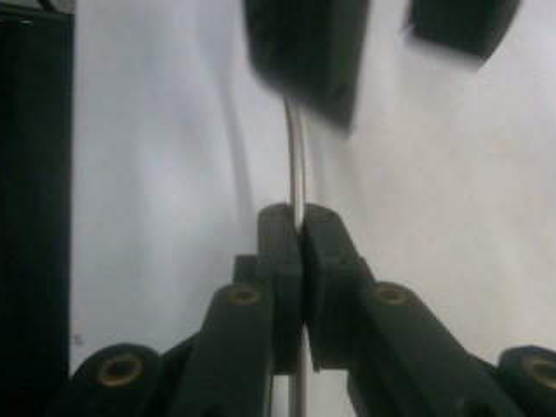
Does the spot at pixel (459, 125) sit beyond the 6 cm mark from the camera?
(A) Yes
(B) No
A
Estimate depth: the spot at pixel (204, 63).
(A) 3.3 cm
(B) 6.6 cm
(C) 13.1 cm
C
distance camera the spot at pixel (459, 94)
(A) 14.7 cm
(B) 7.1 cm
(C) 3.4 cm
A
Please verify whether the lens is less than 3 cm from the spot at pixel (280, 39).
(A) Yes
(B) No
B
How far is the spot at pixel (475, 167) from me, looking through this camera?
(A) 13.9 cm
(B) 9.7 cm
A
